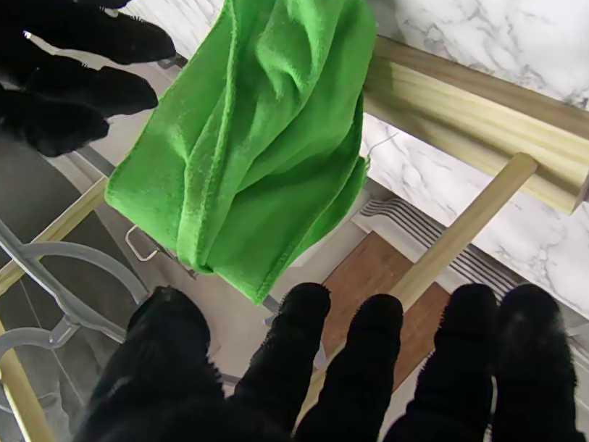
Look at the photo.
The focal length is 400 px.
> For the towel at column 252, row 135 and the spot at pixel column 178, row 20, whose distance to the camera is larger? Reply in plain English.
Of the towel at column 252, row 135 and the spot at pixel column 178, row 20, the one farther from the camera is the spot at pixel column 178, row 20.
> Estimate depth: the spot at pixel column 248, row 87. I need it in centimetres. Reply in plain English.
The distance between the lens and the spot at pixel column 248, row 87 is 24.7 cm.
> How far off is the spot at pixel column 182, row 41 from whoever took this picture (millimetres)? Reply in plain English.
Relative to the camera, the spot at pixel column 182, row 41 sits at a depth of 721 mm.
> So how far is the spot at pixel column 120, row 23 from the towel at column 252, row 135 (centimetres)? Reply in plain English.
The straight-line distance between the spot at pixel column 120, row 23 and the towel at column 252, row 135 is 8.5 cm.
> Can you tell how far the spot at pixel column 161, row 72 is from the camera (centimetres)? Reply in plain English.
The z-distance from the camera to the spot at pixel column 161, row 72 is 84.3 cm.
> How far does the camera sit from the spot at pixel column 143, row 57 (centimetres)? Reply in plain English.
The spot at pixel column 143, row 57 lies at roughly 21.5 cm from the camera.
